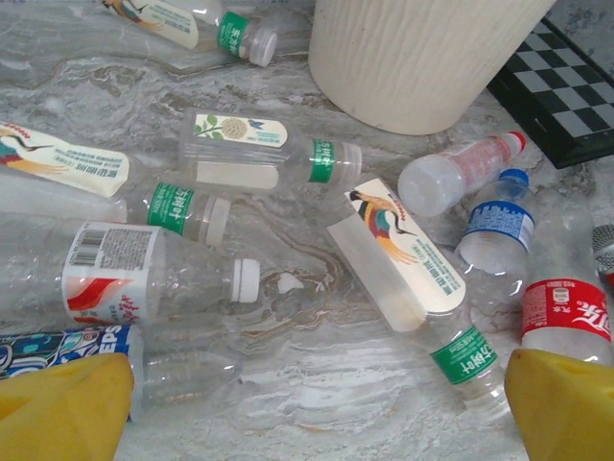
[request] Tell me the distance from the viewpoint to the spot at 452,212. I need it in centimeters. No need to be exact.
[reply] That's 40 centimeters.
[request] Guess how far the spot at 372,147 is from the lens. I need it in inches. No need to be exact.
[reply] It's about 17 inches away.
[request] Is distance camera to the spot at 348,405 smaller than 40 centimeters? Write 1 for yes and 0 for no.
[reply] 1
